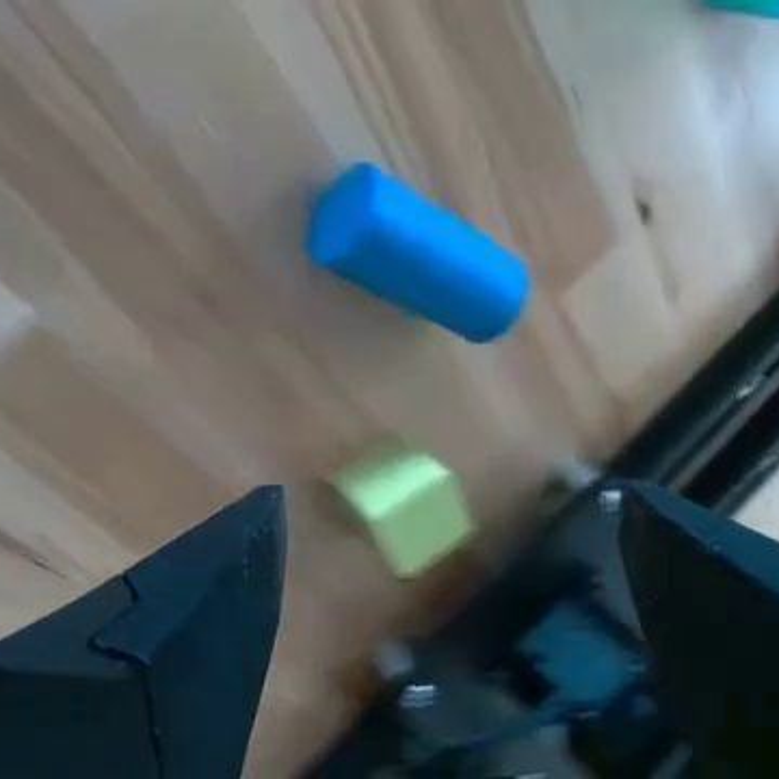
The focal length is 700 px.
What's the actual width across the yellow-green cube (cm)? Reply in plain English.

The yellow-green cube has a width of 3.3cm.

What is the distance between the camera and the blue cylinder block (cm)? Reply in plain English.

The camera's distance to the blue cylinder block comes out to 19.1cm.

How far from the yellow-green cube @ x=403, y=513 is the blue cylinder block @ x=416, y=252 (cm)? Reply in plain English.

The direct distance between the blue cylinder block and the yellow-green cube works out to 8.4cm.

